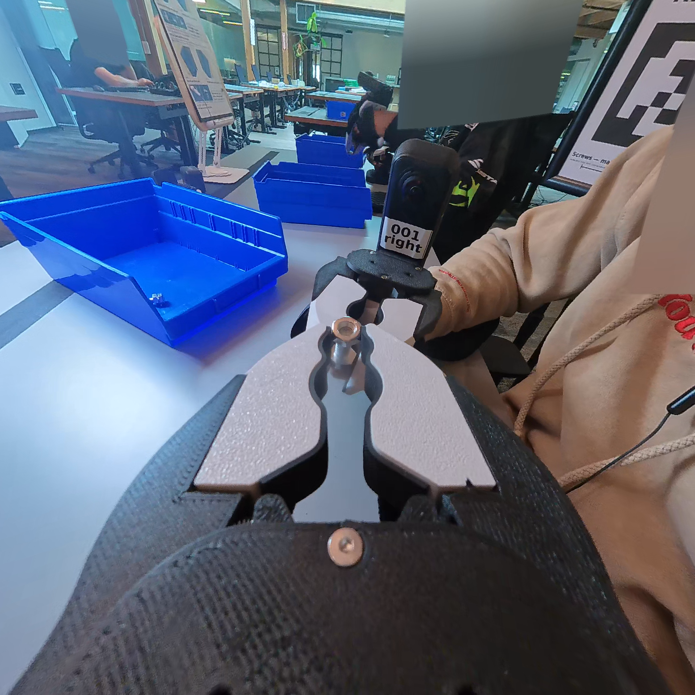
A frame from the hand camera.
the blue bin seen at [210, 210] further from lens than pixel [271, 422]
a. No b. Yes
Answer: b
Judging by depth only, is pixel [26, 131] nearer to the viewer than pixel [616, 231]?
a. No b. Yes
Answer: a
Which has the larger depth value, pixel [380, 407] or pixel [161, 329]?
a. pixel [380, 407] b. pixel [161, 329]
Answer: b
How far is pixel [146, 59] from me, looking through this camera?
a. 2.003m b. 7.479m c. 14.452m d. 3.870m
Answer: d
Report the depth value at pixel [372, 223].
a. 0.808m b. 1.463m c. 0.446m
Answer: a
